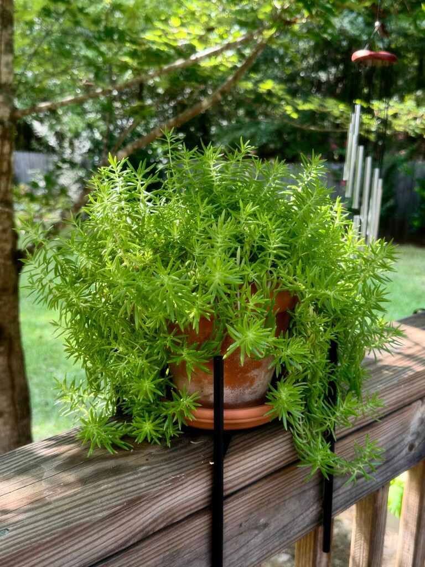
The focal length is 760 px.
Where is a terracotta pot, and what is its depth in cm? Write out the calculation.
Position in the image: (235, 374)
Edges: (197, 400), (296, 300)
Size in the image = √((296 − 197)² + (400 − 300)²) = 141 px
Actual size ≈ 18.3 cm
Depth = focal length × actual size / size in the image = 760 × 18.3 / 141 = 98.6 cm
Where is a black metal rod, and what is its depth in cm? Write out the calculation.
Position in the image: (331, 442)
Edges: (327, 552), (332, 339)
Size in the image = √((332 − 327)² + (552 − 339)²) = 213 px
Actual size ≈ 31.0 cm
Depth = focal length × actual size / size in the image = 760 × 31.0 / 213 = 110.6 cm
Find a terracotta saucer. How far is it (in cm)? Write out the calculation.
Position in the image: (232, 418)
Edges: (187, 421), (269, 416)
Size in the image = √((269 − 187)² + (421 − 416)²) = 82 px
Actual size ≈ 10.8 cm
Depth = focal length × actual size / size in the image = 760 × 10.8 / 82 = 100.1 cm
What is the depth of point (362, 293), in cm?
98.1
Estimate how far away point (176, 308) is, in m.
0.883
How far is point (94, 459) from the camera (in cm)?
96.6
